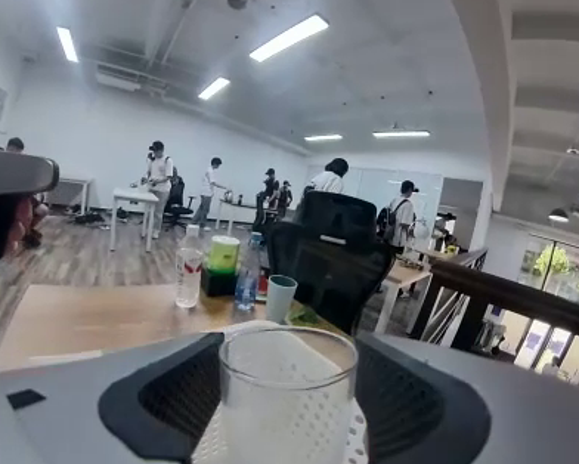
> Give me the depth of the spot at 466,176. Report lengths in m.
3.87m
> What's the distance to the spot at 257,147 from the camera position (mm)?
6367mm
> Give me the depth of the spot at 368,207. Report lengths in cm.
80cm
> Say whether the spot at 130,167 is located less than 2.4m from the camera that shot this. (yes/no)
no
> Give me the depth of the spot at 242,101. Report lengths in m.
5.70m
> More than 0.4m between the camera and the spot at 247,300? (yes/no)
yes
